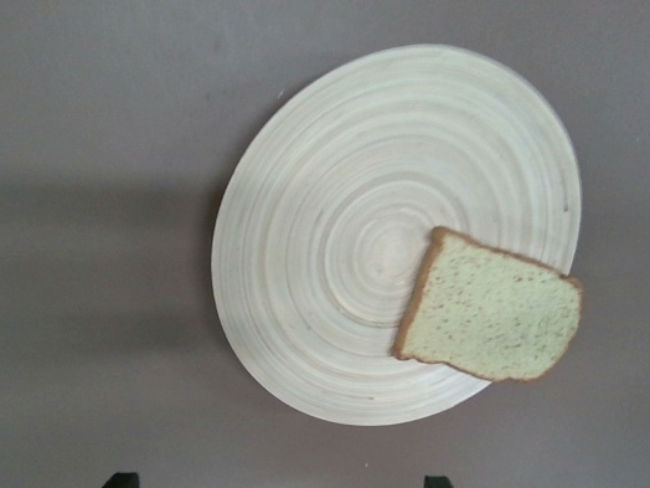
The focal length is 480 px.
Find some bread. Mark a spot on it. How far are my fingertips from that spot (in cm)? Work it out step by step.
Where the fingertips would meet: at (283, 485), depth ≈ 16.4 cm
Bread: at (493, 313), depth ≈ 39.9 cm
Forward = object depth - fingertip depth = 39.9 - 16.4 = 23.5 cm
Right of the fingertips ≈ 15.9 cm
Down from the fingertips ≈ -5.4 cm
Total distance = √(forward² + right² + down²) = √(23.5² + 15.9² + (-5.4)²) = 28.9 cm
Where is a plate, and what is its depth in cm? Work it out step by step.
Position in the image: (413, 139)
Opposite edges: (276, 395), (507, 68)
Size in the image = √((507 - 276)² + (395 - 68)²) = 400 px
Real size ≈ 29.9 cm
Depth = focal length · real size / size in the image = 480 · 29.9 / 400 = 35.9 cm
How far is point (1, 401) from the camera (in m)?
0.37
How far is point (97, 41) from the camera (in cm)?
29.5
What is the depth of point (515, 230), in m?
0.40
